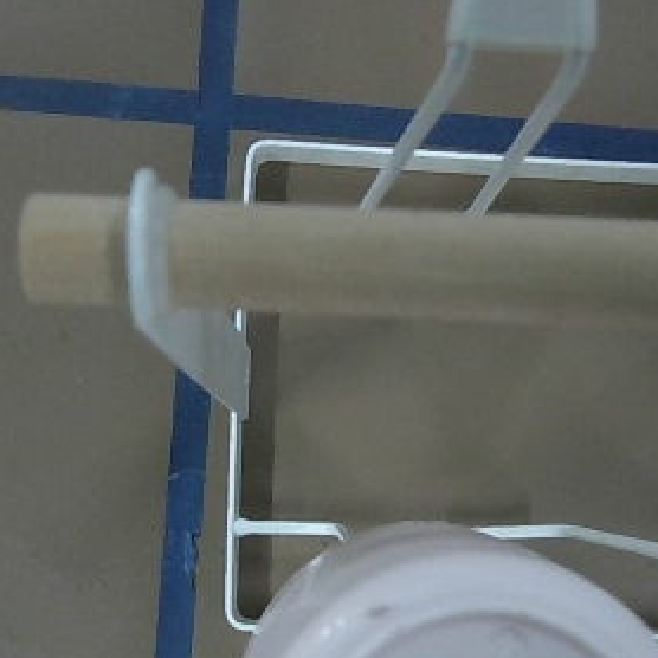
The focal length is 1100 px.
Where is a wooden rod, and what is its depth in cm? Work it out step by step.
Location: (259, 256)
Edges: (649, 327), (653, 223)
Apparent span = √((653 - 649)² + (327 - 223)²) = 104 px
Physical span ≈ 1.3 cm
Depth = focal length · physical span / apparent span = 1100 · 1.3 / 104 = 13.8 cm
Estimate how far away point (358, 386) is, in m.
0.305
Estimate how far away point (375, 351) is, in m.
0.305
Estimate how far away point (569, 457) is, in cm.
30.6
